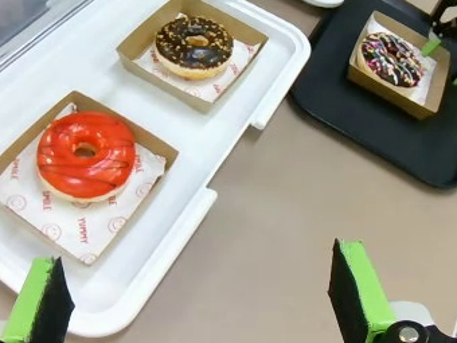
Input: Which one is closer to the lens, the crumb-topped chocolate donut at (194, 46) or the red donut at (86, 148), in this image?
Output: The closer one is the red donut.
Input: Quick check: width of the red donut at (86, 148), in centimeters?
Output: The red donut at (86, 148): about 9.3 cm.
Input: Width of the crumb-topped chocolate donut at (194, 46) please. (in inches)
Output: It measures about 3.5 in.
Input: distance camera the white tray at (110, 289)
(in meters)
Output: The white tray at (110, 289) sits about 0.406 m away.
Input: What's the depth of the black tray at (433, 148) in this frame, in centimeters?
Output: Close to 56.3 cm.
